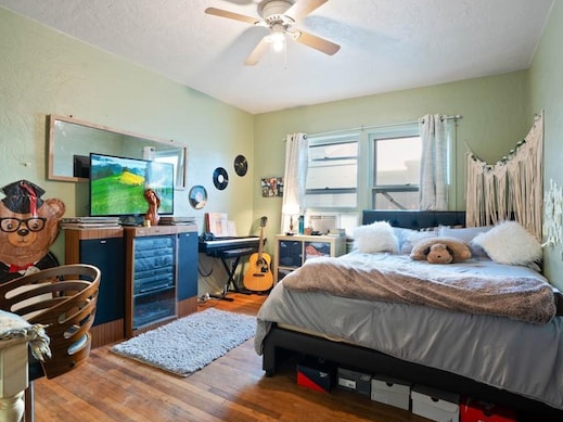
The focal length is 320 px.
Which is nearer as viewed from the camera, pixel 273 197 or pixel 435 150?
pixel 435 150

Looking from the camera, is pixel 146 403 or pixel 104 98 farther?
pixel 104 98

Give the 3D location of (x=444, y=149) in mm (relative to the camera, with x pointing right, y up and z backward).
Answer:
(1810, 692, -3646)

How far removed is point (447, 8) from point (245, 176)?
3.17 m

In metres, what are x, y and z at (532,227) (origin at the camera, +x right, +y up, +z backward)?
(2.08, -0.13, -2.75)

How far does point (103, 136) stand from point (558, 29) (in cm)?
355

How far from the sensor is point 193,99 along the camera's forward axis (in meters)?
3.86

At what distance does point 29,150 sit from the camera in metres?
2.43

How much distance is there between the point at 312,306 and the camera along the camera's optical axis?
2.02 metres

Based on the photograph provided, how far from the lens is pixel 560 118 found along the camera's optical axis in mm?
2080

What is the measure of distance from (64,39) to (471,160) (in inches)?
159

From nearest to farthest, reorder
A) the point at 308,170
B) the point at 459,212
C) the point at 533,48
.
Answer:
the point at 533,48, the point at 459,212, the point at 308,170

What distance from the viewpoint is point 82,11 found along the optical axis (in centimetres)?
230

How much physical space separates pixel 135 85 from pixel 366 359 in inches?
124

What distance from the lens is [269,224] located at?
4761 millimetres

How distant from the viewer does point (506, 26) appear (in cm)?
252

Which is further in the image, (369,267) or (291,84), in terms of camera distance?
(291,84)

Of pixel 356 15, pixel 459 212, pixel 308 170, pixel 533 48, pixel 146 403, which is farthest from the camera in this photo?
pixel 308 170

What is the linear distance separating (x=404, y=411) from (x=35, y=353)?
183 cm

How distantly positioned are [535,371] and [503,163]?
93.9 inches

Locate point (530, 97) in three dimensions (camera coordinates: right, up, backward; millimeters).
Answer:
(2361, 1082, -3117)

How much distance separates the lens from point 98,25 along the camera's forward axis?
2.48 m

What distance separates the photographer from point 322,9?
7.51 feet
